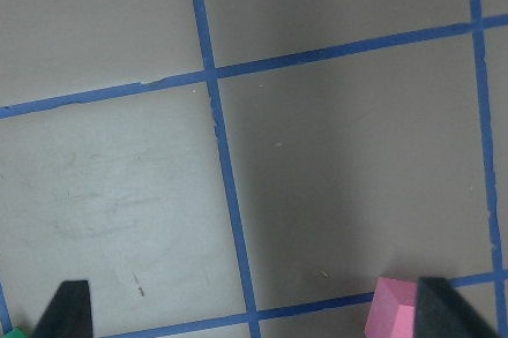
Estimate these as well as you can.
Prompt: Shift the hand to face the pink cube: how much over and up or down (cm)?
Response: 13.4 cm to the right; 16.3 cm down

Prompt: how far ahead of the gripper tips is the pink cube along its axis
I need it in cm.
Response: 27.8 cm

